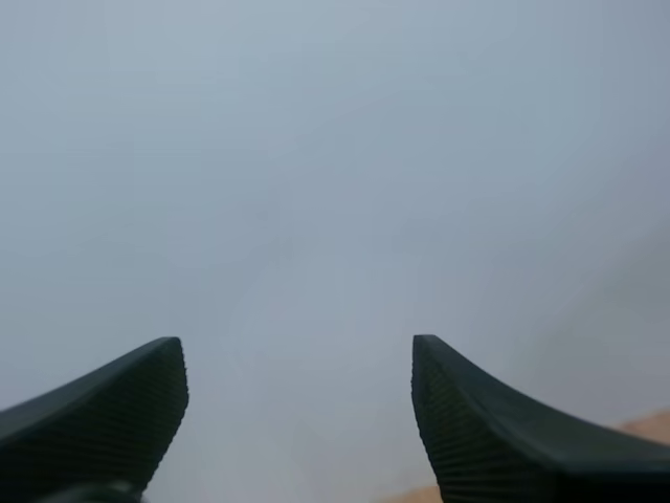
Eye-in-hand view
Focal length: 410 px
Say whether the point at (408, 486) sits closer to the lens than the point at (82, 122) does. Nope
What's the distance to the plain wall at (336, 157) from the camera position? I need it in inches. 9.1 in
closer to camera: the point at (218, 336) or the point at (188, 187)? The point at (188, 187)
Please tell me the depth of the point at (342, 88) as seen from the camera. I need it in inches. 8.3 in
